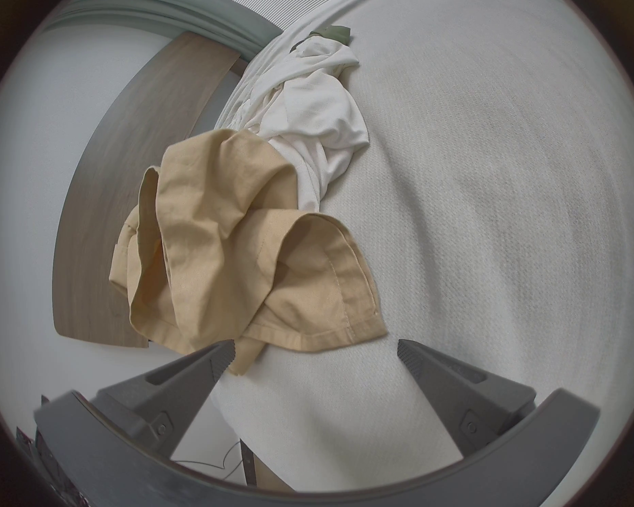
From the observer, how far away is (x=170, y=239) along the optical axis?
8.2 cm

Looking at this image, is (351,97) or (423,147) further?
(351,97)

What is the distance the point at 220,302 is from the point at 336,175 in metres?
0.119

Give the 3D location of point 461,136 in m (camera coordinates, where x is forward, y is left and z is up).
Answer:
(0.073, -0.085, 0.068)

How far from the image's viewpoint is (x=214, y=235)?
9.5 cm

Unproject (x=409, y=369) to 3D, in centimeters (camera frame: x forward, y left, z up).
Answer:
(7.2, -4.7, -5.8)

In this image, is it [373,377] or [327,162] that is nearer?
[373,377]

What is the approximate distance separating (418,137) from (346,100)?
6.4cm

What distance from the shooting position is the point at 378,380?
8.5 cm

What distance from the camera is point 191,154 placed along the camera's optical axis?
0.086m

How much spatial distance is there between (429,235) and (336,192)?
73 mm

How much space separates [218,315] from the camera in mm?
99

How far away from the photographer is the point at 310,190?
12.3cm

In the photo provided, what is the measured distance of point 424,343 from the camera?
7.6 centimetres

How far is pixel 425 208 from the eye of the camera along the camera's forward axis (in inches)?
3.40

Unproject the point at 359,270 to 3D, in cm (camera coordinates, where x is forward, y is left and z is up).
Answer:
(10.4, -2.6, -1.0)

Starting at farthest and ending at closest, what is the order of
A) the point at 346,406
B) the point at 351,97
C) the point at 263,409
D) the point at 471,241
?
the point at 263,409
the point at 351,97
the point at 346,406
the point at 471,241

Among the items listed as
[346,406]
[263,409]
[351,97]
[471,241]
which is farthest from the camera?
[263,409]

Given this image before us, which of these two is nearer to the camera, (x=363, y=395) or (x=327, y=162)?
(x=363, y=395)

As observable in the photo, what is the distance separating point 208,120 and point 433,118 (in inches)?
36.23

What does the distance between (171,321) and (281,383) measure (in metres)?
0.126

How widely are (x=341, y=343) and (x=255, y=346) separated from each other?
0.251ft

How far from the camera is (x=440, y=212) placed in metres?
0.080
